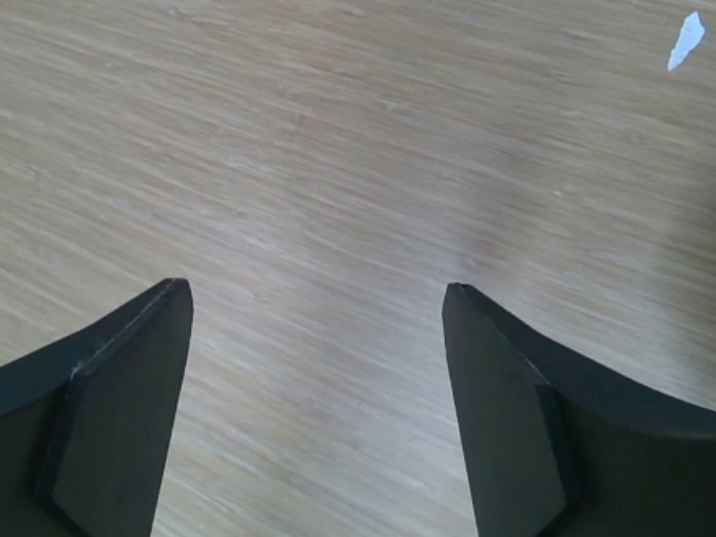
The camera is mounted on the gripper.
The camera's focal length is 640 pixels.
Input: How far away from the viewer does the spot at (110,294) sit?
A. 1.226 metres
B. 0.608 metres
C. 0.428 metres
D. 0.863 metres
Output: C. 0.428 metres
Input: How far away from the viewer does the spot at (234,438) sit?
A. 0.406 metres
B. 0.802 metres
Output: A. 0.406 metres
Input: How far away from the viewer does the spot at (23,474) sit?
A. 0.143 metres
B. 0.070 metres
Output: B. 0.070 metres
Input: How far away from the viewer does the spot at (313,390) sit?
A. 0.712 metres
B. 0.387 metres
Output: B. 0.387 metres
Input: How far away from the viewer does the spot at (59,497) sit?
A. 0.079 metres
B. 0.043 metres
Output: A. 0.079 metres
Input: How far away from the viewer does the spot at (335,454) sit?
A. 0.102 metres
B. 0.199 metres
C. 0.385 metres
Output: C. 0.385 metres
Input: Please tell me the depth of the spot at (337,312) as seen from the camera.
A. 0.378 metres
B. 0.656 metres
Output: A. 0.378 metres
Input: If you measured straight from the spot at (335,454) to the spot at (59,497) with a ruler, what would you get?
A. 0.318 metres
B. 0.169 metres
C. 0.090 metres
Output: A. 0.318 metres
